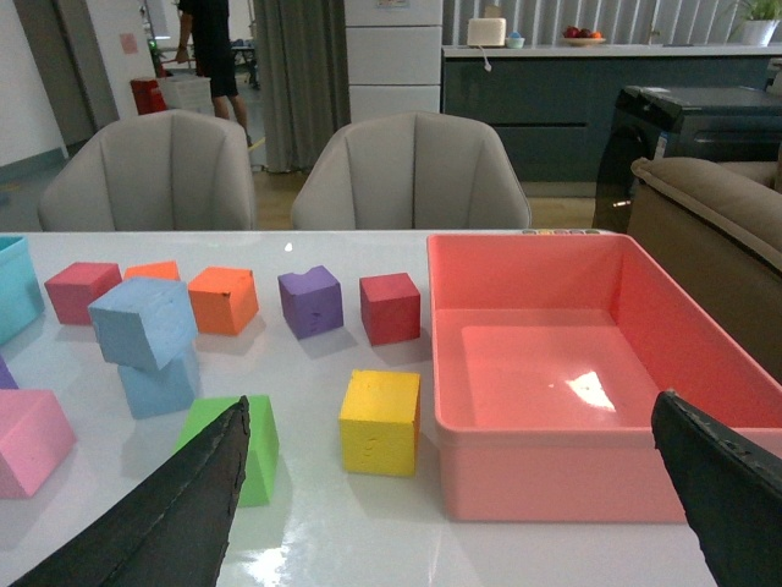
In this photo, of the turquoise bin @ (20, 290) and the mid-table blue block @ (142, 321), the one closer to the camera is the mid-table blue block.
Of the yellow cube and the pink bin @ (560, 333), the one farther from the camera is the pink bin.
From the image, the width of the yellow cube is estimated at 6.2 centimeters.
